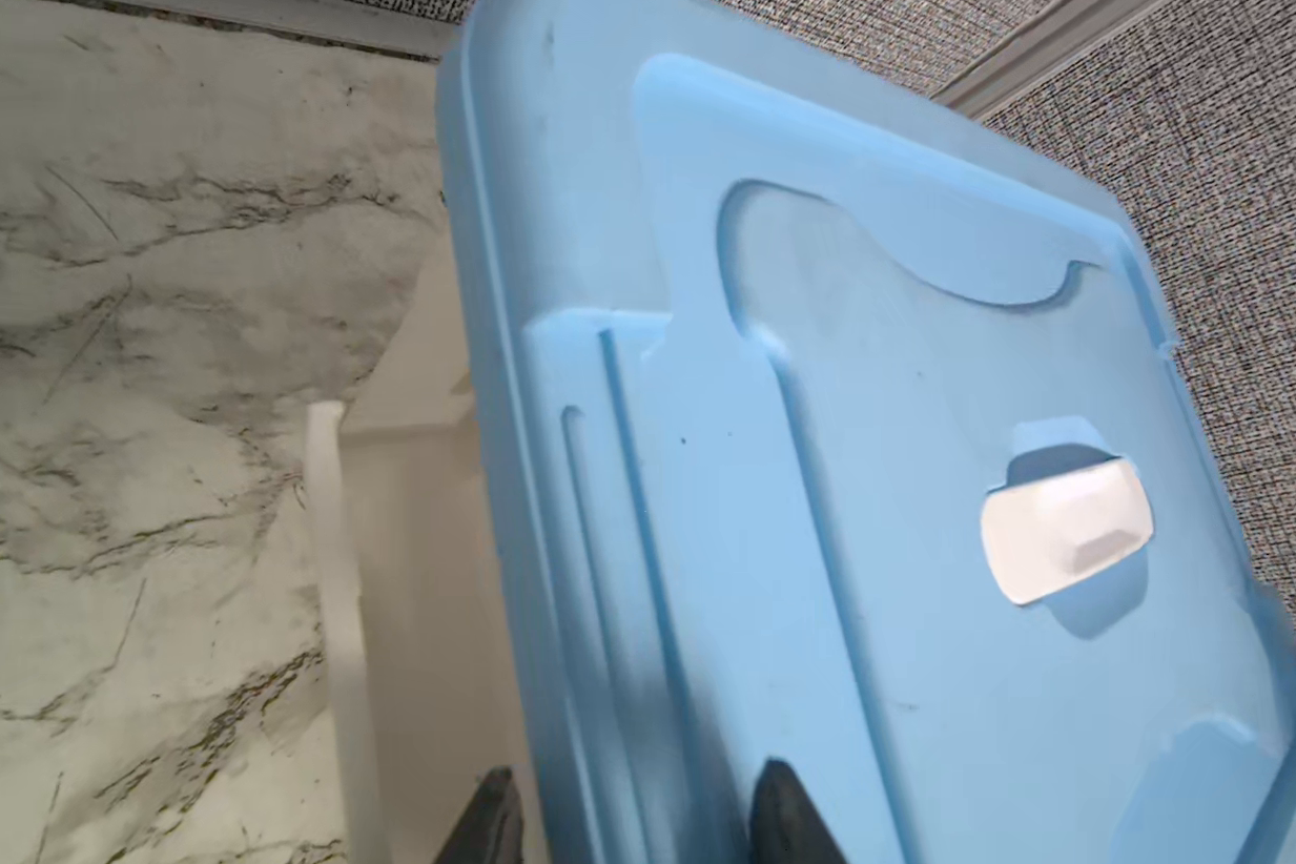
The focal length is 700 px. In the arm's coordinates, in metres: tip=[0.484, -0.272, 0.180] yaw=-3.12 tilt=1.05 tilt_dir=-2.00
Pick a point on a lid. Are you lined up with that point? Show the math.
Lid: at (905, 431)
Going straight down, the gripper lands at: (629, 810)
Offset right in the picture ≈ 0.074 m
Offset up in the picture ≈ 0.067 m
Picture right, in the arm's axes = (cos(yaw), sin(yaw)) = (cos(-3.12), sin(-3.12)) = (-1.000, -0.022)
Picture up, in the arm's axes = (-sin(yaw), cos(yaw)) = (0.022, -1.000)
Move = offset right × picture right + offset up × picture up = 0.074 × (-1.000, -0.022) + 0.067 × (0.022, -1.000) = (-0.073, -0.069) m
Goal = tip + move = (0.484, -0.272) + (-0.073, -0.069) = (0.411, -0.341) m
Length of the move = √((-0.073)² + (-0.069)²) = 0.100 m
Lined up (within 0.02 m)? 0.100 ≥ 0.02, so no
